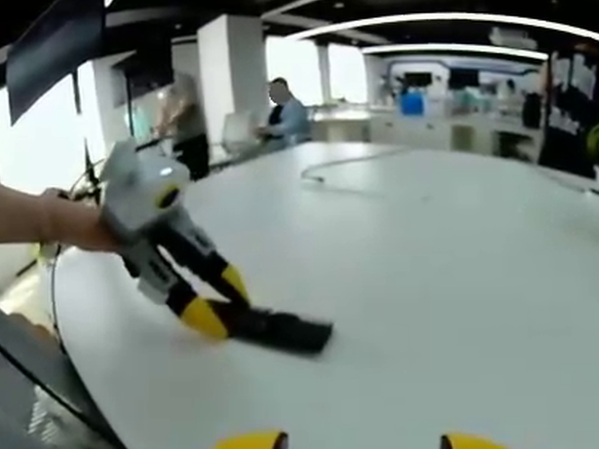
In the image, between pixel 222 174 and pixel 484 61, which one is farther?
pixel 484 61

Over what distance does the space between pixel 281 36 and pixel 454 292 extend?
563.5 centimetres

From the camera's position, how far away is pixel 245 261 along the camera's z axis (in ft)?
1.393

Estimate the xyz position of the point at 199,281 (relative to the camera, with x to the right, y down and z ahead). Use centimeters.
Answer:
(-13.4, 7.0, 39.4)

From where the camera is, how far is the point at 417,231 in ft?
1.426

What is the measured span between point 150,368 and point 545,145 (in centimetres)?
216.7

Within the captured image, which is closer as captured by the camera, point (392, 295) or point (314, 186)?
point (392, 295)

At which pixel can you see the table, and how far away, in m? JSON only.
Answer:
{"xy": [505, 302], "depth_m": 0.262}

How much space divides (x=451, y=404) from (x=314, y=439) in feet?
0.334

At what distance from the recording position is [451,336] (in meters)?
0.237

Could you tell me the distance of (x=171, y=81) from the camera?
1716 millimetres

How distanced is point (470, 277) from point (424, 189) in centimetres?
34.2

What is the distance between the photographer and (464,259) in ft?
1.142

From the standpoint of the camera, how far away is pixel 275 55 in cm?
474.8

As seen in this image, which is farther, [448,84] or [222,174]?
[448,84]

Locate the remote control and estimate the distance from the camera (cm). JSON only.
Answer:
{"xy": [281, 330], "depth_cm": 26.5}

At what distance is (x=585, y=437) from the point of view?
0.351 feet

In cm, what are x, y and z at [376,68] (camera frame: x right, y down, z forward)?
(137.5, -326.3, 570.9)

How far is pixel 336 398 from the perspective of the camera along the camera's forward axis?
0.202 metres
